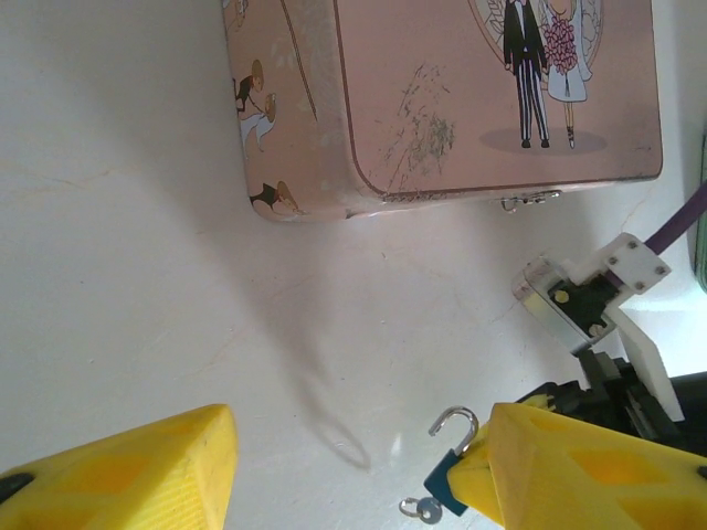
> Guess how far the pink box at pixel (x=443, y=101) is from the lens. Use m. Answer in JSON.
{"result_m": 0.16}
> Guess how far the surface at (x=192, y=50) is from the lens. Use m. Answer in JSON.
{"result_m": 0.19}
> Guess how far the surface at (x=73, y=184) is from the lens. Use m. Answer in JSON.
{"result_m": 0.16}
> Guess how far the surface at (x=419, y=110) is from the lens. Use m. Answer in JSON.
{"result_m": 0.15}
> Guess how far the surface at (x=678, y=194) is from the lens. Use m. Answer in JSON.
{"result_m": 0.52}
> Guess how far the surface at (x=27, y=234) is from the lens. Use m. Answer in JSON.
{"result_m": 0.16}
